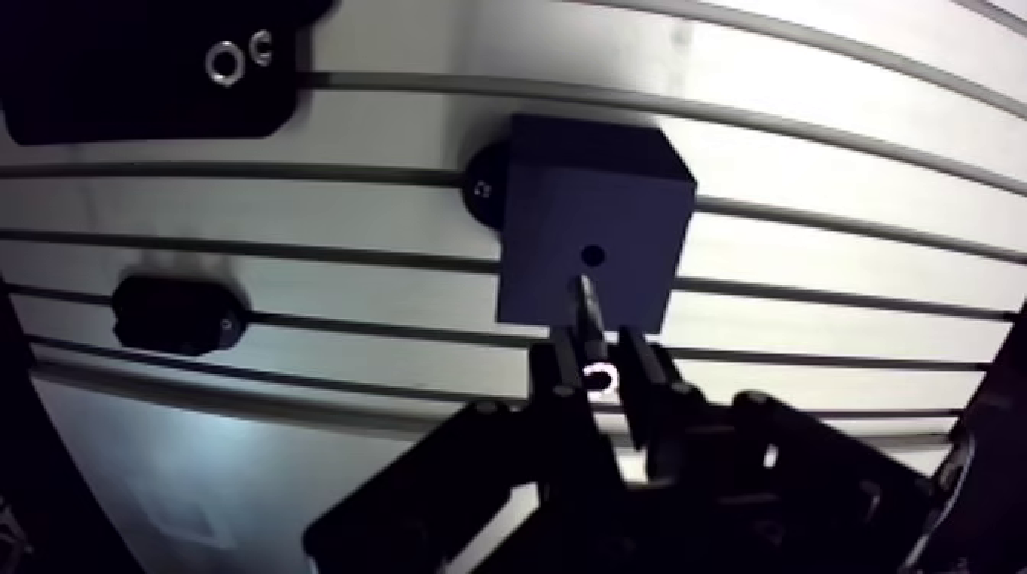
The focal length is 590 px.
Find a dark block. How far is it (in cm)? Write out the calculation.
Position in the image: (601, 183)
Opposite edges: (505, 218), (684, 233)
Apparent span = √((684 - 505)² + (233 - 218)²) = 180 px
Physical span ≈ 7.2 cm
Distance = focal length × physical span / apparent span = 590 × 7.2 / 180 = 23.6 cm
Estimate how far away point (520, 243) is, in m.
0.23
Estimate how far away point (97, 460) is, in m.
0.43
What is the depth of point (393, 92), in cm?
27.2
